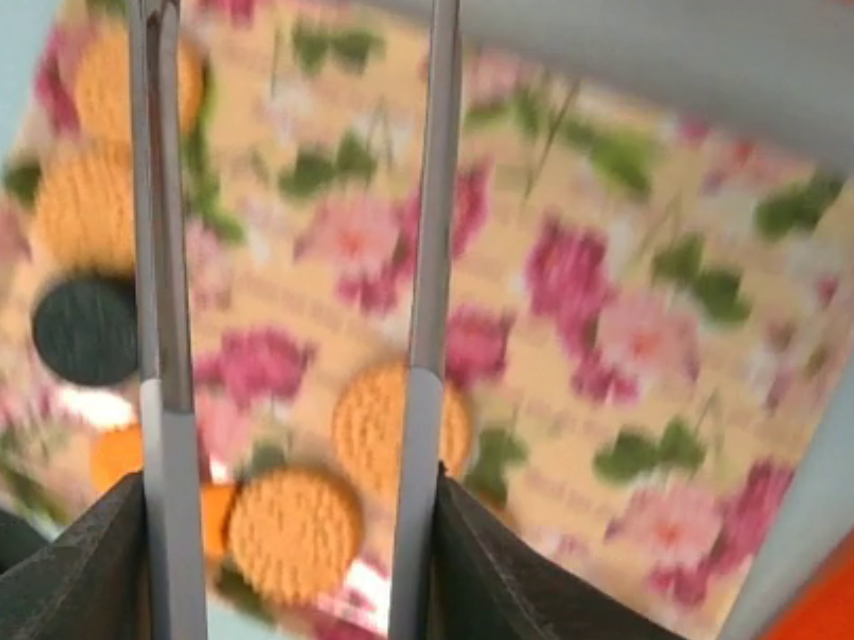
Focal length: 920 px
Assuming x increases rightward, does the golden cookie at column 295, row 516 have a smaller x-coordinate than the image's centre pixel? -> Yes.
Which half of a mirrored copy of this photo contains the golden cookie, left or right? -> Right.
